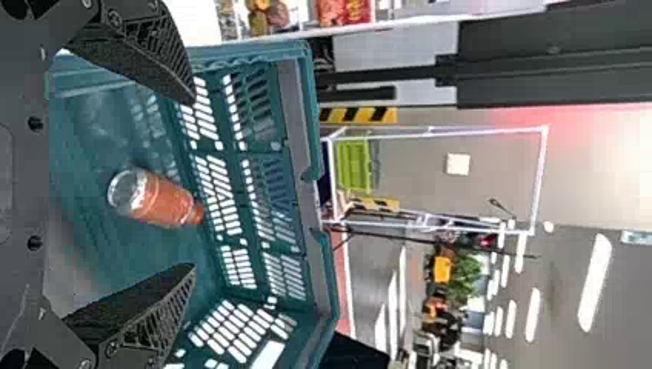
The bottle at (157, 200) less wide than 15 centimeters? Yes.
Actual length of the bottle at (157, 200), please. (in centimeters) I'd guess 13.9 centimeters.
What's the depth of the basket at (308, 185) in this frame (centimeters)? Its depth is about 46.5 centimeters.
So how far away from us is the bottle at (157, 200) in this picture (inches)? About 16.7 inches.
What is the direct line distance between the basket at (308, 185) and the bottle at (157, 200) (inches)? It's about 7.7 inches.
